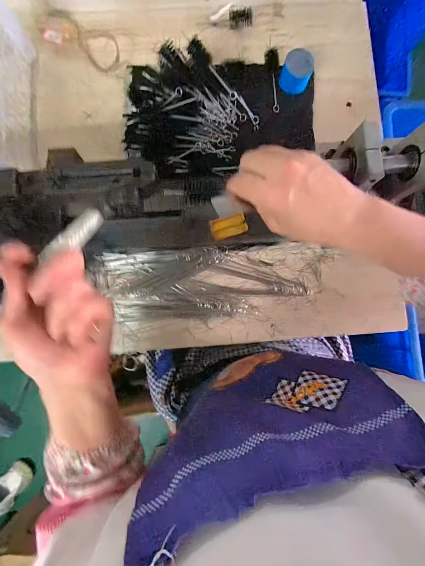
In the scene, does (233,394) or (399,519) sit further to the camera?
(233,394)

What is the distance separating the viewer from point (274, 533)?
15.4cm

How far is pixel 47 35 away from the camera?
0.434 m

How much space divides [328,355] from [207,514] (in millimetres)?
341

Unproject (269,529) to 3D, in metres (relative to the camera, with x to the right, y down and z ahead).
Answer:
(0.034, 0.149, 0.156)

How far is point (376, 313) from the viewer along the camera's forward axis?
42.7 centimetres

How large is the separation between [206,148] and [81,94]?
0.245 m

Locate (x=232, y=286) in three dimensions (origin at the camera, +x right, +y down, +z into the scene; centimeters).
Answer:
(3.3, 0.6, 42.5)

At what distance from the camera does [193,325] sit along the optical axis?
0.423m

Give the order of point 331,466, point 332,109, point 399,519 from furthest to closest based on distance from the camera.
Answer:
point 332,109 → point 331,466 → point 399,519

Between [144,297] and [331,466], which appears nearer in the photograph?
[331,466]

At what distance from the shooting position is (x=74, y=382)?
0.739ft

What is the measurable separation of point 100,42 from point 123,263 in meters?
0.390

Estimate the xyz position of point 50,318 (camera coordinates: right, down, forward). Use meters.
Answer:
(-0.127, 0.028, 0.204)

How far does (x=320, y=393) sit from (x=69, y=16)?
2.284 ft

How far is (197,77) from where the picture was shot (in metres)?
0.398

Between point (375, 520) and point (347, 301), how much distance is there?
33.1 cm

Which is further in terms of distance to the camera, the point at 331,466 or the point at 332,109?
the point at 332,109

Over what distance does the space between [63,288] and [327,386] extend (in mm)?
253

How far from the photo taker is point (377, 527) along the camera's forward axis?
0.142 m

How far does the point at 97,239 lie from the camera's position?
0.412m

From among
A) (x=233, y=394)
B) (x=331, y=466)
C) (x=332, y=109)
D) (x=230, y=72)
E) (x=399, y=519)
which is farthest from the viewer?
(x=332, y=109)

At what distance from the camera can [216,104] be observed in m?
0.419
